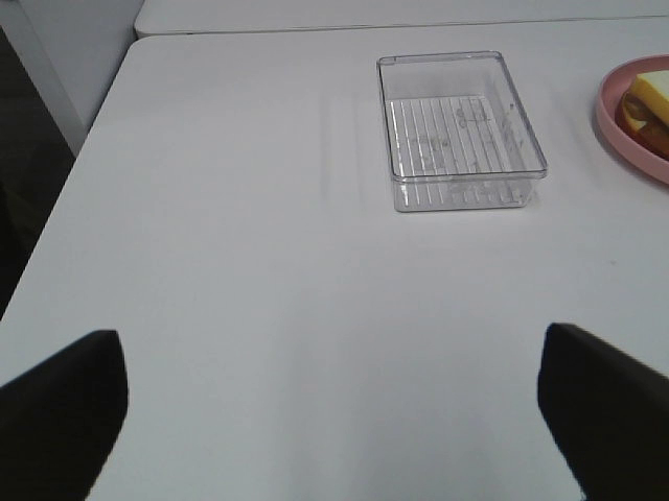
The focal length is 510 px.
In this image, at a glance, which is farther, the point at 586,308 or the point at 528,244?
the point at 528,244

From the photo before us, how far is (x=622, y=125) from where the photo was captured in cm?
52.6

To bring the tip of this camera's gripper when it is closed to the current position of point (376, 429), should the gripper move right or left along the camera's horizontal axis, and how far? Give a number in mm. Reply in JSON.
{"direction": "right", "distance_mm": 30}

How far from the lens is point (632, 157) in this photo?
0.493m

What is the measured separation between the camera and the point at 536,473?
33.0 cm

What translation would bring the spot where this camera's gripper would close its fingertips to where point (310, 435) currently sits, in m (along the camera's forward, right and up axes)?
(0.230, -0.014, -0.109)

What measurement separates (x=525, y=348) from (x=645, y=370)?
0.310 meters

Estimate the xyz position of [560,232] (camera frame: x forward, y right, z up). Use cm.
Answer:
(45.9, 20.2, -0.4)

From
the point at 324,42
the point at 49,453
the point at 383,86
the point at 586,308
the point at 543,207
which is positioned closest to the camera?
the point at 49,453

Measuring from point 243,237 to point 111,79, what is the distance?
327 mm

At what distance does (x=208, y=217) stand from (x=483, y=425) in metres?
0.294

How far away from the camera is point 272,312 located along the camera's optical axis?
41.5cm

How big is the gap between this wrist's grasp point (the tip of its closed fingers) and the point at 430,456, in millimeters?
256

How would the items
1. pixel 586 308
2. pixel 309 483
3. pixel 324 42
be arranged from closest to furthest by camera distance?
pixel 309 483 < pixel 586 308 < pixel 324 42

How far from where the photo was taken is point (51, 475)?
0.091 m

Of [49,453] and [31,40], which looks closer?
[49,453]

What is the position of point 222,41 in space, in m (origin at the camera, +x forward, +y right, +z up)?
(0.690, -0.147, 0.248)

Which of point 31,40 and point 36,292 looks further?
point 31,40

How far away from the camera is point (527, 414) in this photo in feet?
1.163

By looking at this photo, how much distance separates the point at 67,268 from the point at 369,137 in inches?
12.50

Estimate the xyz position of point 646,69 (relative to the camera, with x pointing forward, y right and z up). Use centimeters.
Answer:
(57.4, 34.6, 17.5)

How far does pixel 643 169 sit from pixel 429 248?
0.732ft

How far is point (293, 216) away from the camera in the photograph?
0.482 meters

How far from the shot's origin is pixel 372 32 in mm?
689

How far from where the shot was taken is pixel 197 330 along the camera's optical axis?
408mm

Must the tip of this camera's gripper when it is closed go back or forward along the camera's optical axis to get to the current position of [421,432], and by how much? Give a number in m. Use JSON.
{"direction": "forward", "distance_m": 0.228}

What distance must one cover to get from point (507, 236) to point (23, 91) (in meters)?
1.972
